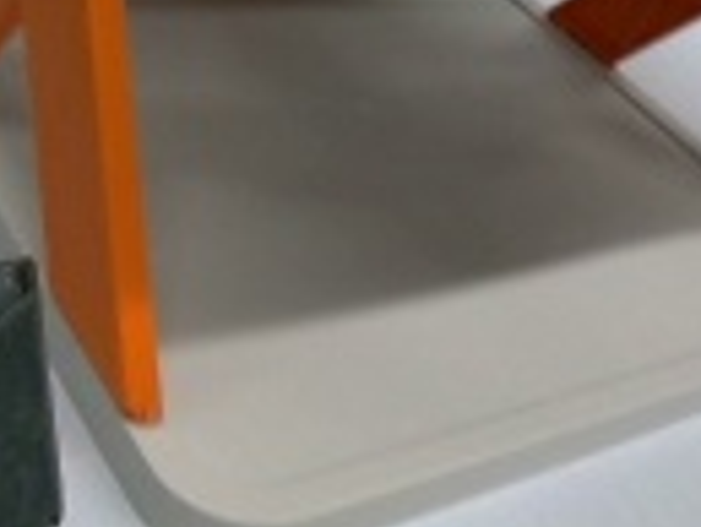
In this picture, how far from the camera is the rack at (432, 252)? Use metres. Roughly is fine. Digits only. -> 0.30
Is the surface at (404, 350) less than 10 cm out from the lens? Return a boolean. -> False
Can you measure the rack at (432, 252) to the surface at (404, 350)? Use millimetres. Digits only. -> 41
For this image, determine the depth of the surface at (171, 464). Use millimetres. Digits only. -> 223
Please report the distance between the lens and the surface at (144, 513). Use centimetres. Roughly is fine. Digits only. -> 22
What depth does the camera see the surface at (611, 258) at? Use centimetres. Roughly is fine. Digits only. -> 33
